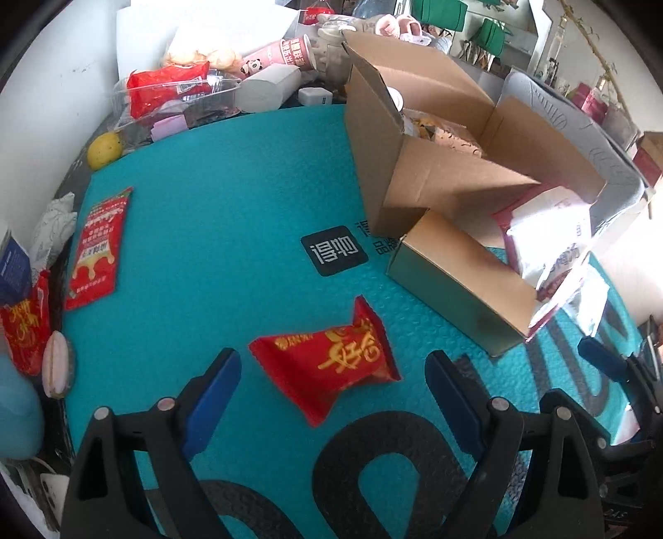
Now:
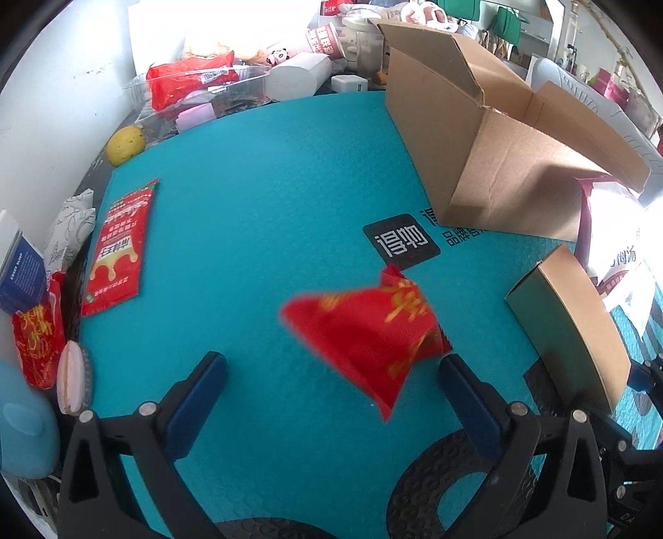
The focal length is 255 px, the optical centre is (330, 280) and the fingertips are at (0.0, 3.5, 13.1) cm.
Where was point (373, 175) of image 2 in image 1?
[319, 189]
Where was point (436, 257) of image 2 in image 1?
[364, 264]
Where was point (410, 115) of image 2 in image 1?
[358, 133]
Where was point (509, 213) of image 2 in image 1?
[439, 225]
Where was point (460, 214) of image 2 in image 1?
[389, 227]
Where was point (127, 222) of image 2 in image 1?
[105, 227]
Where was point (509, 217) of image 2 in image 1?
[438, 229]
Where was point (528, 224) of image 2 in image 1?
[461, 235]
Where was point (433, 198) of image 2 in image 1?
[368, 212]
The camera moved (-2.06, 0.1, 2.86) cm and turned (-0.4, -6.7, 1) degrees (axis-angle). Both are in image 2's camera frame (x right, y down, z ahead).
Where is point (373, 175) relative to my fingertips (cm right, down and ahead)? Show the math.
Same point in image 1: (319, 189)
Lens distortion: too large to triangulate
Depth ≈ 18.5 cm
Right of the camera ≈ 3.3 cm
Down from the camera ≈ -8.2 cm
From the fingertips = (right, down, depth) - fingertips = (3.3, -8.2, 18.5) - (0.0, 3.5, 13.1) = (3.3, -11.7, 5.4) cm
If I closed now, would that point be between the fingertips? no
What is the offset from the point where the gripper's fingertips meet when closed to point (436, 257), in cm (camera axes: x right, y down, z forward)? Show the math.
Same point in image 1: (364, 264)
Lens distortion: too large to triangulate
Depth ≈ 14.5 cm
Right of the camera ≈ 6.4 cm
Down from the camera ≈ -1.4 cm
From the fingertips = (right, down, depth) - fingertips = (6.4, -1.4, 14.5) - (0.0, 3.5, 13.1) = (6.4, -4.9, 1.4) cm
If I closed now, would that point be between the fingertips? no
